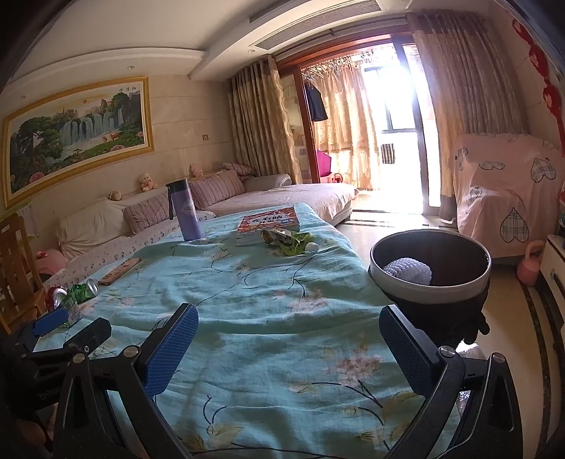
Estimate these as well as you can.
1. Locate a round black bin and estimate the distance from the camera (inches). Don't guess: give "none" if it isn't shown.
<429, 272>, 10 in
